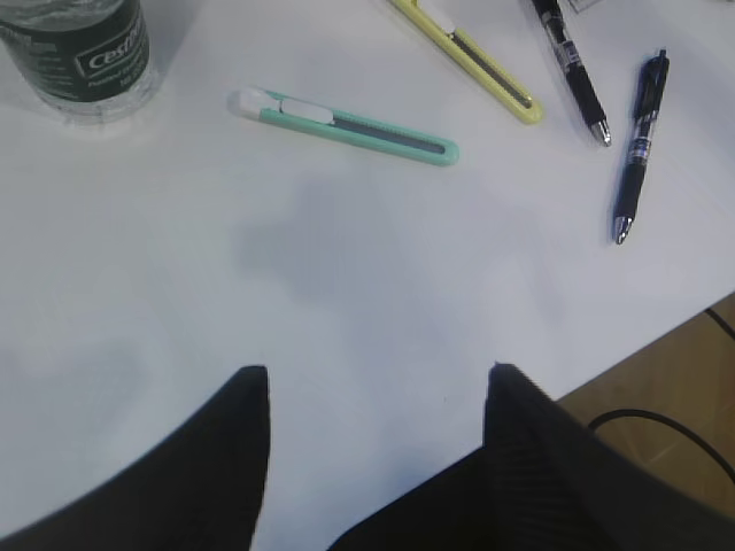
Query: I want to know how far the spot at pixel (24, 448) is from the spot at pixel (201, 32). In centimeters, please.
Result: Approximately 22.8 centimeters.
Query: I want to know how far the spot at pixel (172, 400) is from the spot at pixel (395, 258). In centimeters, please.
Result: Approximately 13.4 centimeters.
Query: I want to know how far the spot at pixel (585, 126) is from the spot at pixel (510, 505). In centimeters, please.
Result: Approximately 31.3 centimeters.
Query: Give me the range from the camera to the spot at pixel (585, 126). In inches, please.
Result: Close to 14.4 inches.
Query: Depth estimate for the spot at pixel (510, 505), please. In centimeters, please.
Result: Close to 10.3 centimeters.
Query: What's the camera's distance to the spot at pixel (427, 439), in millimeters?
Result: Roughly 294 millimeters from the viewpoint.
